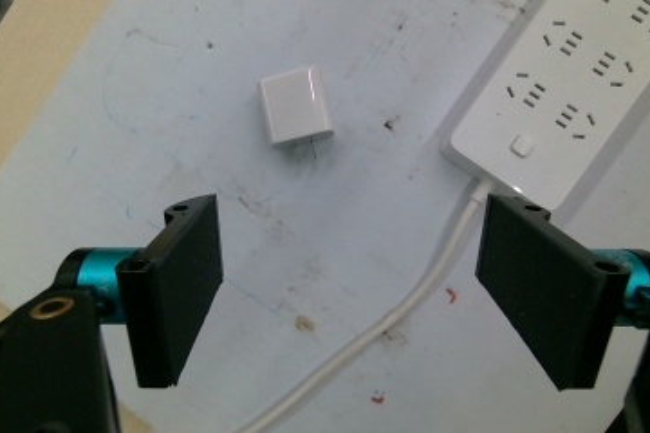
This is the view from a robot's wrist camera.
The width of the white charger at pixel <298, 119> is 4.3cm.
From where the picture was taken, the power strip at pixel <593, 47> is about 25.9cm away.
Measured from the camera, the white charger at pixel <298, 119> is 27.9cm away.
